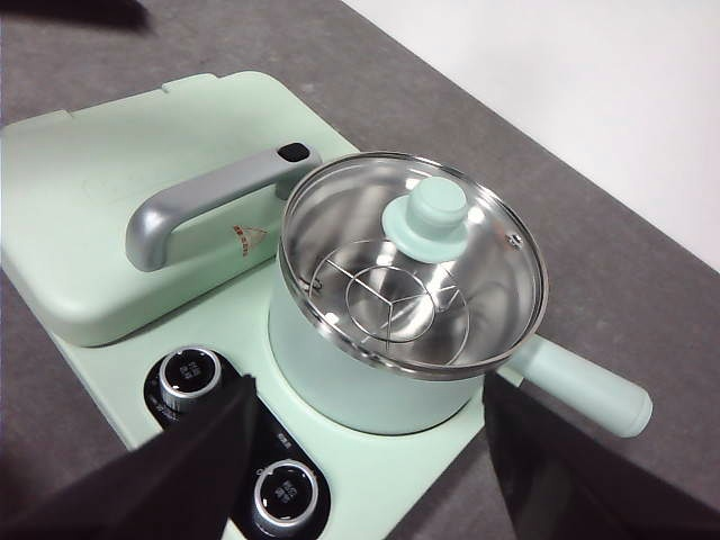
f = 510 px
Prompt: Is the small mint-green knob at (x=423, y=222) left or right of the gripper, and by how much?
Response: 0.027 meters to the right

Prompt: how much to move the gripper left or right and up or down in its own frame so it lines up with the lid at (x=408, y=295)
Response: 0.027 meters to the right, 0.070 meters down

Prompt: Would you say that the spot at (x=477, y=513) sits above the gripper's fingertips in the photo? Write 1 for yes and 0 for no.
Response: 0

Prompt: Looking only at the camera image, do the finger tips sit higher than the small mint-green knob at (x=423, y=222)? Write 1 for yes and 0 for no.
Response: 0

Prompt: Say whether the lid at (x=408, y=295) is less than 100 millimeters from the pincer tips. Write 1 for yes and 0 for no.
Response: 0

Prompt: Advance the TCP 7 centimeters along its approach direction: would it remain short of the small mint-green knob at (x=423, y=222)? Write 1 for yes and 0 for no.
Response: 1

